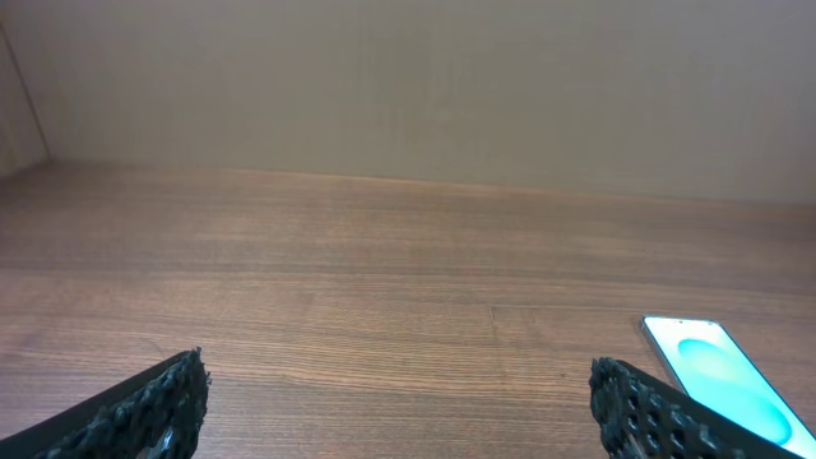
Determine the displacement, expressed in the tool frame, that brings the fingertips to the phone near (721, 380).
Right by 0.240 m, then down by 0.169 m, then forward by 0.160 m.
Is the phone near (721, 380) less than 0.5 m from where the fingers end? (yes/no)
Yes.
